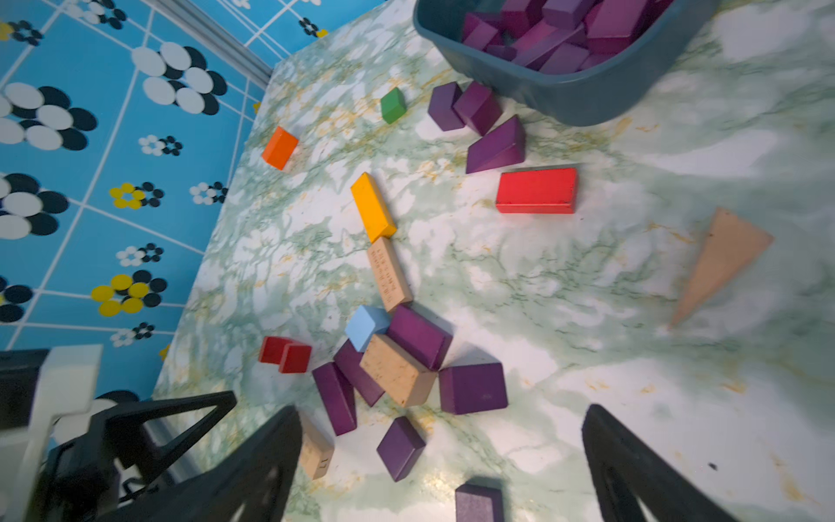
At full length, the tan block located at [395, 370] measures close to 63 mm.
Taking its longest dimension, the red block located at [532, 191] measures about 58 mm.
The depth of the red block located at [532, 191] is 229 mm.
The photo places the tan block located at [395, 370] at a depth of 234 mm.
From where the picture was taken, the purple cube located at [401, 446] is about 229 mm away.
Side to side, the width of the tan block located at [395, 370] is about 33 mm.
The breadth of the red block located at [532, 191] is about 32 mm.
